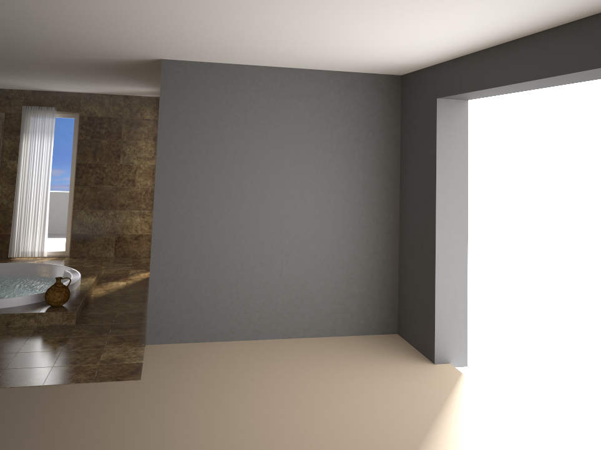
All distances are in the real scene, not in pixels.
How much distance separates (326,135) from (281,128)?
439mm

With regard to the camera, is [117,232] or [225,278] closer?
[225,278]

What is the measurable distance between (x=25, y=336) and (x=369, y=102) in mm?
3763

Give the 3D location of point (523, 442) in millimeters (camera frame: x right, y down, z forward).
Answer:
(1346, 1275, 3650)

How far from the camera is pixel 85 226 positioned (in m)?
8.36

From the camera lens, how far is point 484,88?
151 inches

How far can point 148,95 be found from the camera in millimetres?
8056

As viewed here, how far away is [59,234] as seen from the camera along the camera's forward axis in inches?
417

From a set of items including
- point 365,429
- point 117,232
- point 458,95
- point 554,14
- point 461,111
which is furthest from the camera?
point 117,232

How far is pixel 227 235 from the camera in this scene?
16.5 feet

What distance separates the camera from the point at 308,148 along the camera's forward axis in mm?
5091

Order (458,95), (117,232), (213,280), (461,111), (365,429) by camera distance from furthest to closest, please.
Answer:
(117,232) > (213,280) > (461,111) > (458,95) > (365,429)

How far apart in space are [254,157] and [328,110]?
0.85 m

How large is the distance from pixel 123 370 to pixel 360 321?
216 centimetres

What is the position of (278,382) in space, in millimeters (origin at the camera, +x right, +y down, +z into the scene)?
(-167, 1131, 4344)

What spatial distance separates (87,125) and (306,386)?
572 centimetres

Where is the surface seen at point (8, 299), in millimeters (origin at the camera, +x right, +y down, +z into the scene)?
(-2802, 694, 5442)

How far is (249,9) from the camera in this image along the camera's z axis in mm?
2873

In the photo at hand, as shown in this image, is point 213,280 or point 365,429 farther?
point 213,280

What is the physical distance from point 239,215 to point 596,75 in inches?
123

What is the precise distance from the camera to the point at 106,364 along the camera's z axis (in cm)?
455

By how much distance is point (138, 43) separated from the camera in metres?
3.99

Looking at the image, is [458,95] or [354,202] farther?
[354,202]
